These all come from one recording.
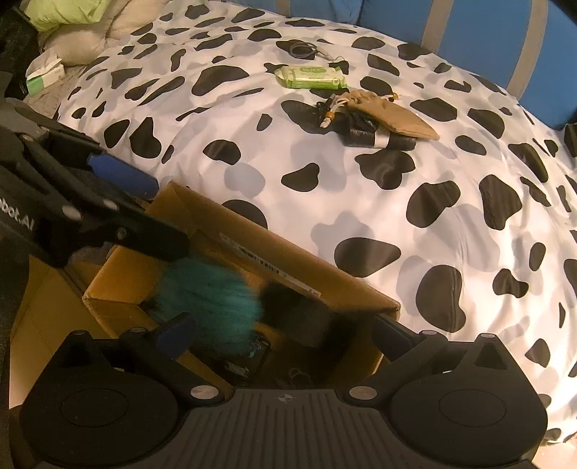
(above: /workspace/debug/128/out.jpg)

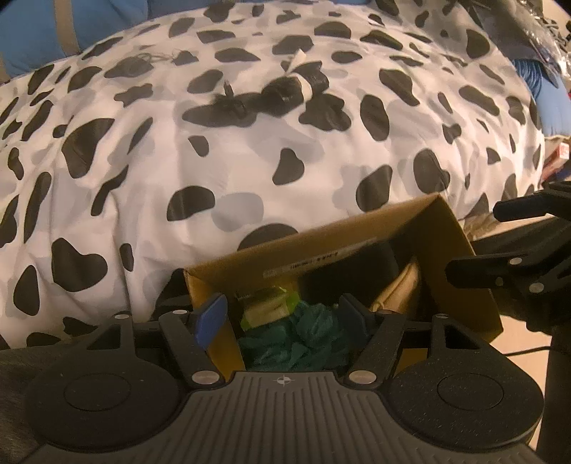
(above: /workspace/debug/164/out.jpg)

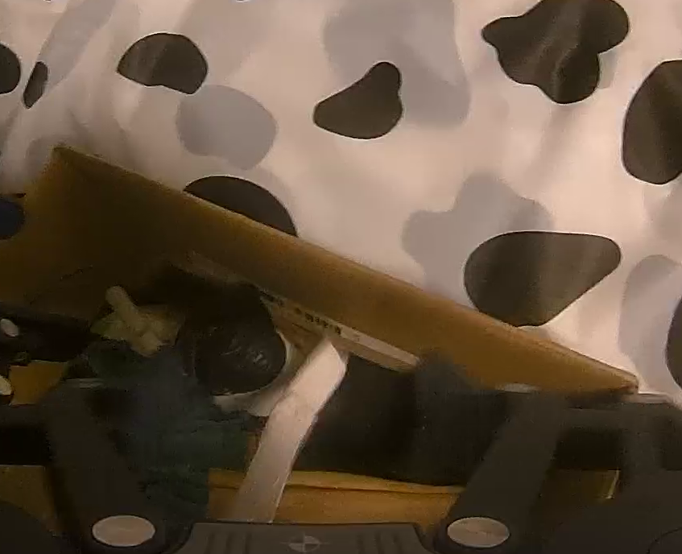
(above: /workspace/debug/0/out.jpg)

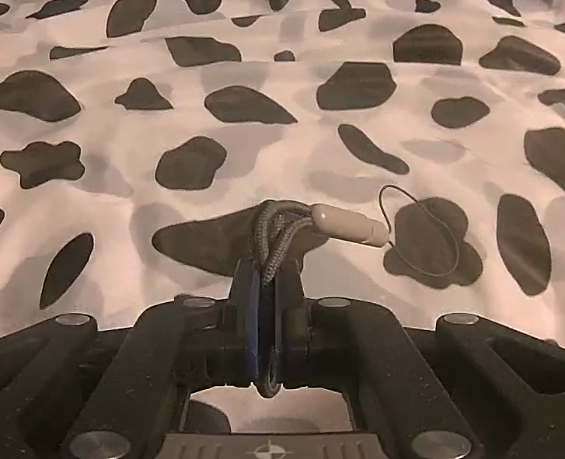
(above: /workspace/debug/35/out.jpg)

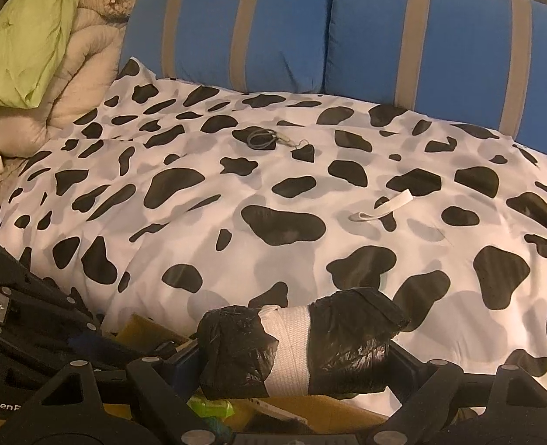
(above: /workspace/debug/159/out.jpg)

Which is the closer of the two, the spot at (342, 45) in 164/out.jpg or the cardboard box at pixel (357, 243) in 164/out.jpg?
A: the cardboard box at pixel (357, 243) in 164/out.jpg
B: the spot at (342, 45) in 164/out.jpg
A: the cardboard box at pixel (357, 243) in 164/out.jpg
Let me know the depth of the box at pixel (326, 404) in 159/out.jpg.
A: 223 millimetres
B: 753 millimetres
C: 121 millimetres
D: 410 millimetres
A: 223 millimetres
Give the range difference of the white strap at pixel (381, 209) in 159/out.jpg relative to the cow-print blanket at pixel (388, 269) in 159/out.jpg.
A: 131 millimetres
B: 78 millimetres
B: 78 millimetres
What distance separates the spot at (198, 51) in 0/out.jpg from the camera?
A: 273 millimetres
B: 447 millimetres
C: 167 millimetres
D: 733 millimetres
A: 273 millimetres
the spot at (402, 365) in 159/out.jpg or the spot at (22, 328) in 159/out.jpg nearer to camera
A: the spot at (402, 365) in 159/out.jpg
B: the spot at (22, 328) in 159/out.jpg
A: the spot at (402, 365) in 159/out.jpg
